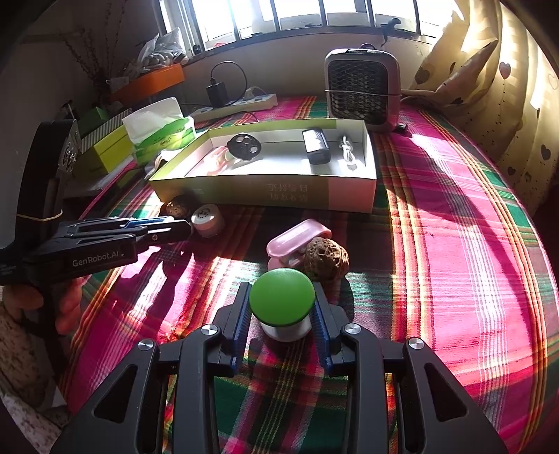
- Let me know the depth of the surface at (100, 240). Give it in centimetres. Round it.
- 10cm
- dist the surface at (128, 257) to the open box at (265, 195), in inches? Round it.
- 5in
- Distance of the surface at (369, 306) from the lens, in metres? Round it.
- 0.12m
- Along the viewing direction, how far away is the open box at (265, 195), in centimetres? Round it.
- 19cm
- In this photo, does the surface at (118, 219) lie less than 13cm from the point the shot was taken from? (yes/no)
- no
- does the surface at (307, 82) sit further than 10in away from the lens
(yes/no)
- yes
